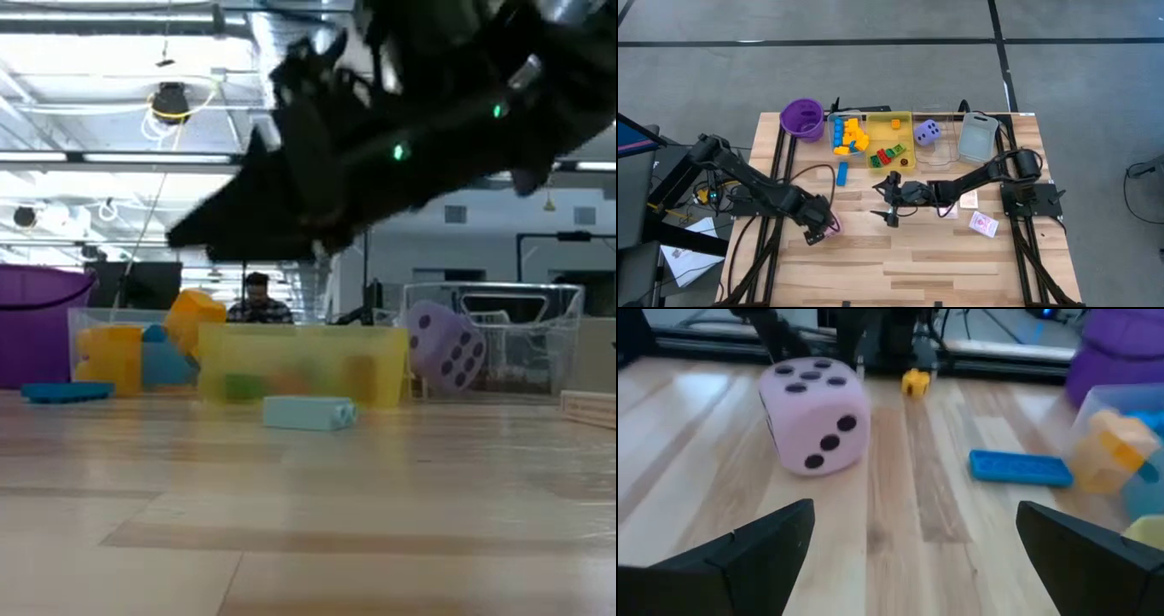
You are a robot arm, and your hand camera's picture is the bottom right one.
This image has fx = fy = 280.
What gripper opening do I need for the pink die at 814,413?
Around 79 millimetres.
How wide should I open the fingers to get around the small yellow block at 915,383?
Around 40 millimetres.
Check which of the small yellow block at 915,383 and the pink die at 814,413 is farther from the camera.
The small yellow block.
